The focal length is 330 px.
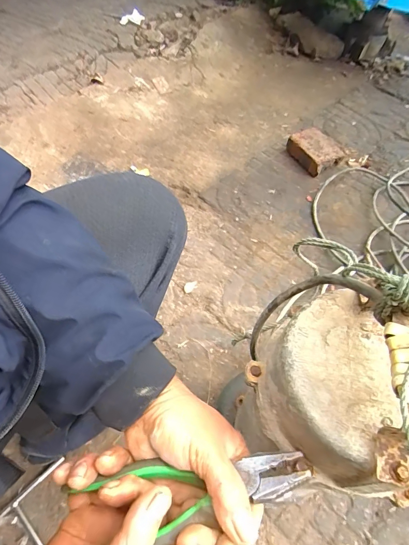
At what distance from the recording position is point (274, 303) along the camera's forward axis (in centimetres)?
36.8

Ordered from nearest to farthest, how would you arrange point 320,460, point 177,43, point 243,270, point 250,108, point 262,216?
1. point 320,460
2. point 243,270
3. point 262,216
4. point 250,108
5. point 177,43

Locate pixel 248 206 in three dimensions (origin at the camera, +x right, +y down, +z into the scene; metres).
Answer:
(0.127, -0.190, 0.959)

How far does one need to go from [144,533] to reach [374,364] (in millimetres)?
206

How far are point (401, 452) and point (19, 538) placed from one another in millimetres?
597

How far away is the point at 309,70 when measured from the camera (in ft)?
4.718

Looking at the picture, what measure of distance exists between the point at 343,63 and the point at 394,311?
5.339 ft

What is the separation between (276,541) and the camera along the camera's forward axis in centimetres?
54.0

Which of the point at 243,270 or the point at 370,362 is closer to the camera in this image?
the point at 370,362

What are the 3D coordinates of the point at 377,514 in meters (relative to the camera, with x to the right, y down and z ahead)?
(0.293, 0.411, 0.566)

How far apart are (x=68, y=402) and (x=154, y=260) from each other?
16.2cm

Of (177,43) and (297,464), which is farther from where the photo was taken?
(177,43)

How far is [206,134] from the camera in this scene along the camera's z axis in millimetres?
1132

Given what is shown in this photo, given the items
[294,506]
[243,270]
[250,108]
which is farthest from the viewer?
[250,108]

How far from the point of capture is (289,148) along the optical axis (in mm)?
1076

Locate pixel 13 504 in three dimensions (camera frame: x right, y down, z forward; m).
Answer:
(-0.311, 0.379, 0.544)

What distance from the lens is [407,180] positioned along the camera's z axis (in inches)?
40.99

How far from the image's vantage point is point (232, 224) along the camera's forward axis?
0.923 m

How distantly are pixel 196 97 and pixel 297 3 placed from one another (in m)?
0.897

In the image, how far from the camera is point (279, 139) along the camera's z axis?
1148 millimetres

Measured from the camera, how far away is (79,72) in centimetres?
127.6

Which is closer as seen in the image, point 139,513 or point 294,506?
point 139,513

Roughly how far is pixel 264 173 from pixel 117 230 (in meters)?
0.801
